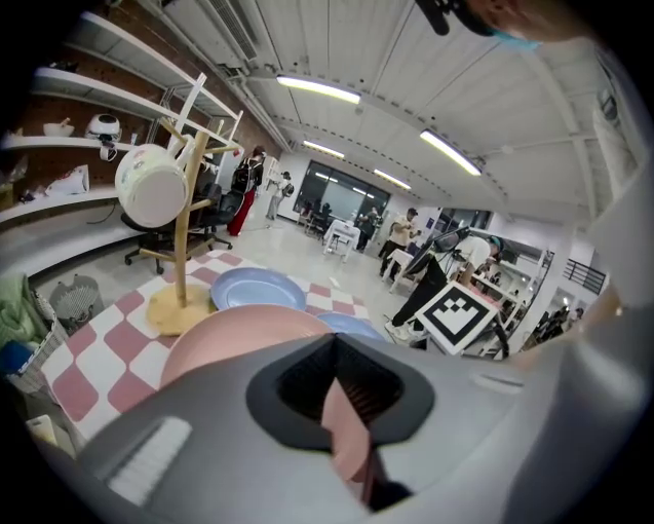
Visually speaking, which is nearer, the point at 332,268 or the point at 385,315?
the point at 385,315

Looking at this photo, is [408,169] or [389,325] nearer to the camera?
[389,325]

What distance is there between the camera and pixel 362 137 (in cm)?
301.7

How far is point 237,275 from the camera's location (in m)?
0.42

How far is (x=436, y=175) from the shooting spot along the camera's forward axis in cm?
308.2

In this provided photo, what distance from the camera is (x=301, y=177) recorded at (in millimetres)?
4739

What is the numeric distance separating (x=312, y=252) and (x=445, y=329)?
10.392 ft

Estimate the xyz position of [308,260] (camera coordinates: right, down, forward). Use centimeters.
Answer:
(-32.8, -2.7, 272.8)

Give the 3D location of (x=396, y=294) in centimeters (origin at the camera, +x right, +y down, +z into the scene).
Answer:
(133.6, 62.4, 278.0)

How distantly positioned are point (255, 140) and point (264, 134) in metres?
0.48

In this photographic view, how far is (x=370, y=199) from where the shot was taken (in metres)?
4.63

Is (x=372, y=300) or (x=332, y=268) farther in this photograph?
(x=332, y=268)

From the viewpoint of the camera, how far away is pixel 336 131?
3.16 m

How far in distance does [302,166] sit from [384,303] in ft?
15.80

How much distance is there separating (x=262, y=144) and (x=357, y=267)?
14.333 feet

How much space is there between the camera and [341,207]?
15.753ft

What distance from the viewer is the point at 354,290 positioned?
2309mm

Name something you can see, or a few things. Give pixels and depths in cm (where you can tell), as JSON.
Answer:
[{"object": "wooden mug tree", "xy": [184, 240]}, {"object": "pink plate", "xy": [230, 332], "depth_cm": 18.0}, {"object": "white mug", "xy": [151, 185]}]
